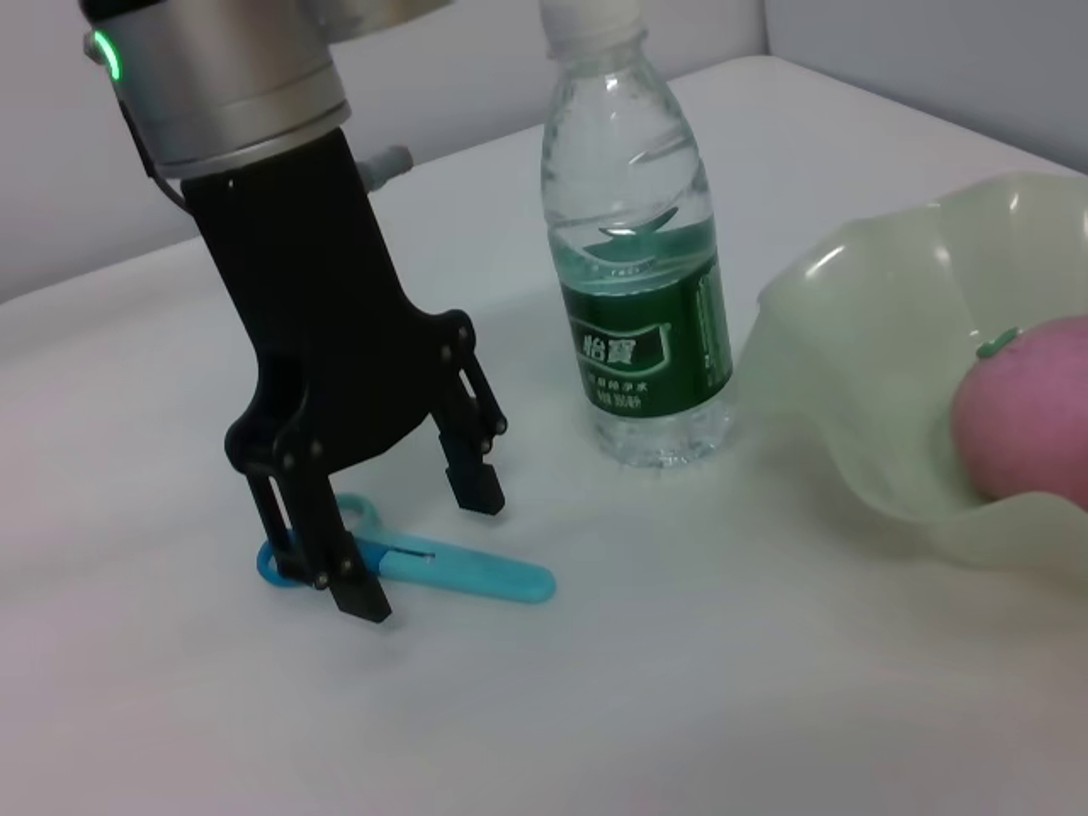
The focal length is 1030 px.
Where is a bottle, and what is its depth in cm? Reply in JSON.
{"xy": [629, 211], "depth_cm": 34.4}
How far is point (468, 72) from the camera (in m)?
0.75
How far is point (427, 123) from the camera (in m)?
0.76
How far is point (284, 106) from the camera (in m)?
0.27
